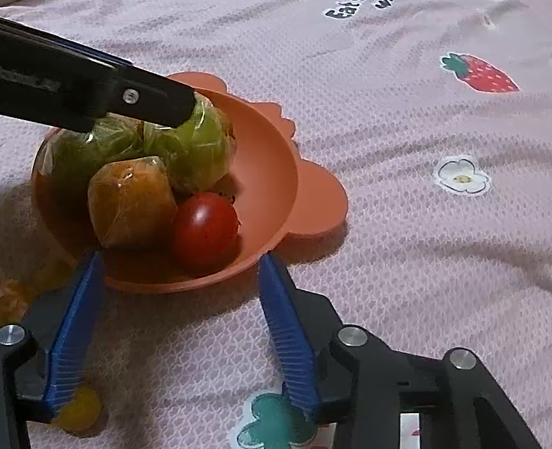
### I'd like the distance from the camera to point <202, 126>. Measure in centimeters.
17.6

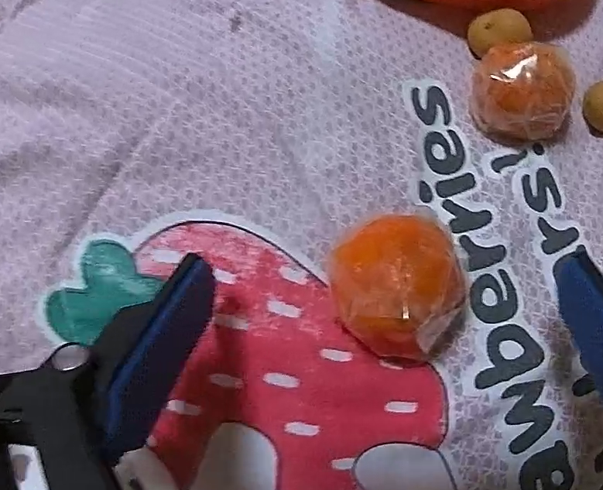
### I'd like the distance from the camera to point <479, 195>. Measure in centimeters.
15.3

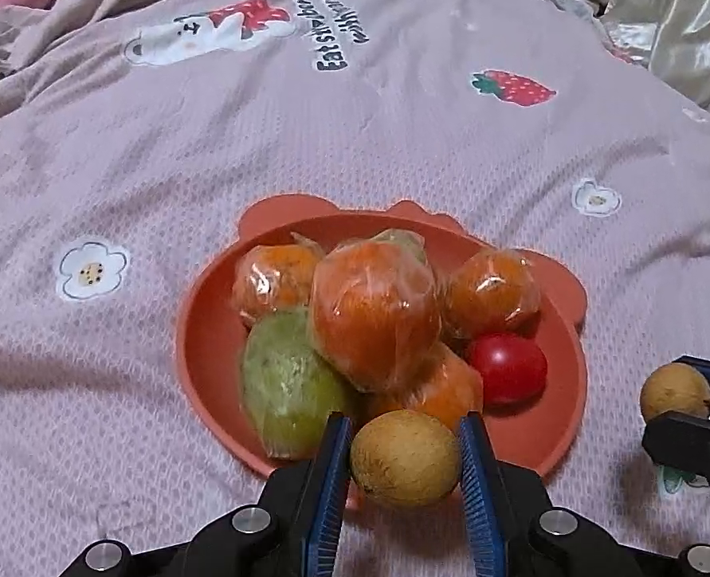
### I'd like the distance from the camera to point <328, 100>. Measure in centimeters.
30.2

